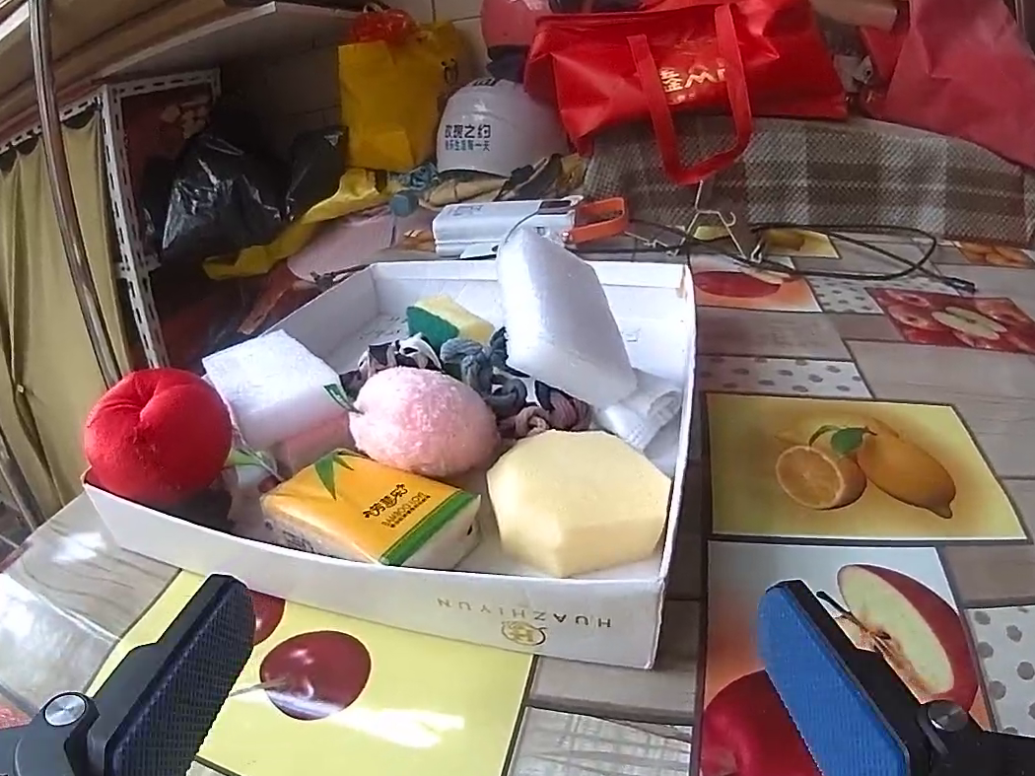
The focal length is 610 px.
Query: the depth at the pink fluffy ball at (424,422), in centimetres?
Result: 22.1 cm
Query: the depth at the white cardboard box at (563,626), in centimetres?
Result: 16.9 cm
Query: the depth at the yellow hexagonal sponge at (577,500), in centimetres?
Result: 21.0 cm
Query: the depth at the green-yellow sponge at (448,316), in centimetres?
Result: 33.7 cm
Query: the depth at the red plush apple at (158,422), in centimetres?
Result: 21.2 cm
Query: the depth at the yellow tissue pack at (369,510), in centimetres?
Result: 20.8 cm
